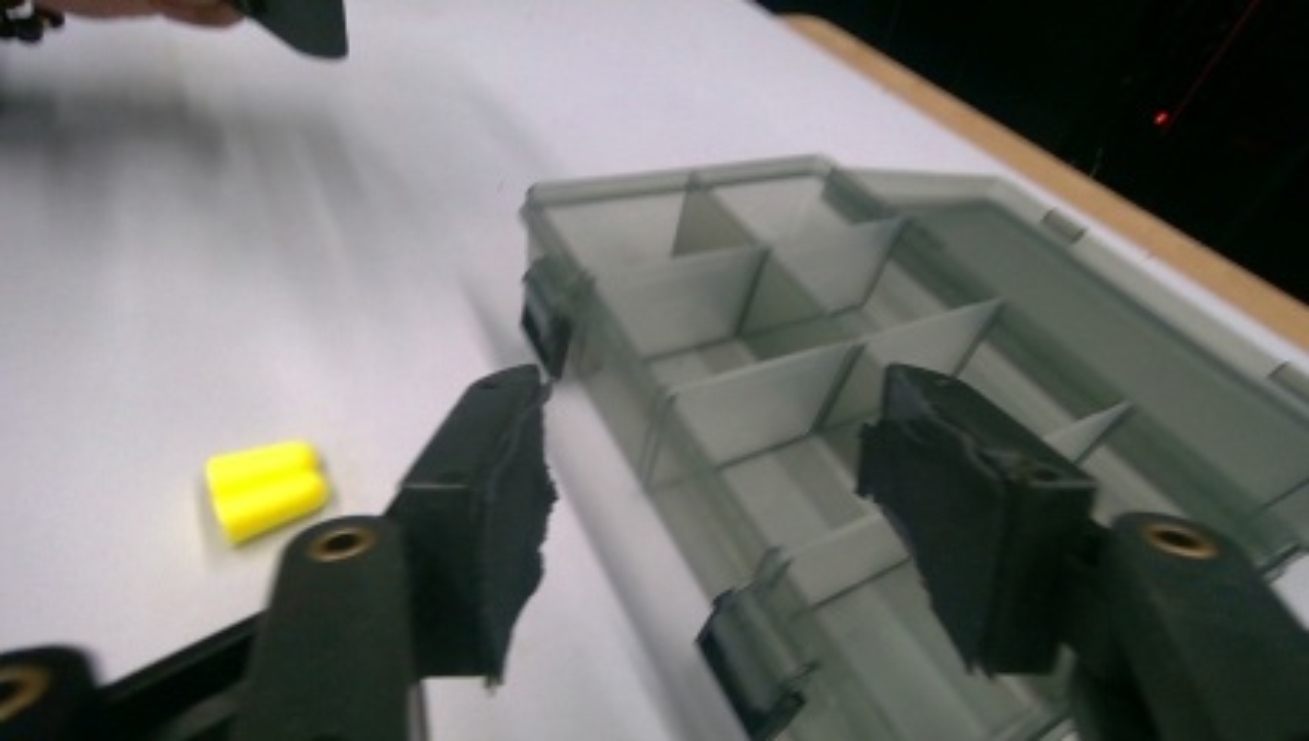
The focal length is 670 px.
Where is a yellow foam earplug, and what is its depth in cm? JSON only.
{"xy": [267, 483], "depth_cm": 16.6}
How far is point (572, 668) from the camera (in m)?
0.156
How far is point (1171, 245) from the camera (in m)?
0.401
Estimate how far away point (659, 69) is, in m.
0.425
